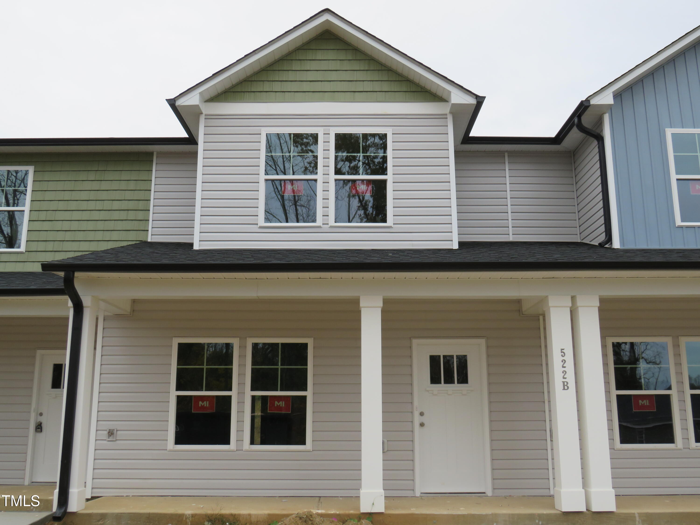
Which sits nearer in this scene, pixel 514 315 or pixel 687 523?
pixel 687 523

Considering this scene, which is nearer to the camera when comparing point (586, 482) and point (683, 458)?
point (586, 482)

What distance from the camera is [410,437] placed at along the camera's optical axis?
7566mm

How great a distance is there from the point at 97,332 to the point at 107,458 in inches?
67.5

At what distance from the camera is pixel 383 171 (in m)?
8.06

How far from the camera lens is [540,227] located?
28.8 feet

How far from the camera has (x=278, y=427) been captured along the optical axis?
762 centimetres

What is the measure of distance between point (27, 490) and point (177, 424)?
2307mm

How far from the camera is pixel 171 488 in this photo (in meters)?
7.43

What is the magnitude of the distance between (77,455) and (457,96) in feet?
21.8

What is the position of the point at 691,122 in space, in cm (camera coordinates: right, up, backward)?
(488, 200, -793)

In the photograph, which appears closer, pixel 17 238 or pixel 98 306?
pixel 98 306

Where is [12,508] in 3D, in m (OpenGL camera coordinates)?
(-4.30, -3.13, -7.07)

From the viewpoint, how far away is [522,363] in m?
7.79

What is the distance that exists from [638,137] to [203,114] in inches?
246

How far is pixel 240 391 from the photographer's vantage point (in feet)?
25.4

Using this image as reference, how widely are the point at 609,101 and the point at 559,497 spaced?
5225 mm

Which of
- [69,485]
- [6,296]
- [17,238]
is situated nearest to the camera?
[69,485]

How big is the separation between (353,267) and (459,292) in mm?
1313

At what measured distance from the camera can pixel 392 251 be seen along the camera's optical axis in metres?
7.30

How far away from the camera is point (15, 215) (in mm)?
8961

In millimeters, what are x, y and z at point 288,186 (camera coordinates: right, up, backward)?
(-886, 1101, -8000)

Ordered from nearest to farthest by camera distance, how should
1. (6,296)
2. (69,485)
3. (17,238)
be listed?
(69,485) < (6,296) < (17,238)
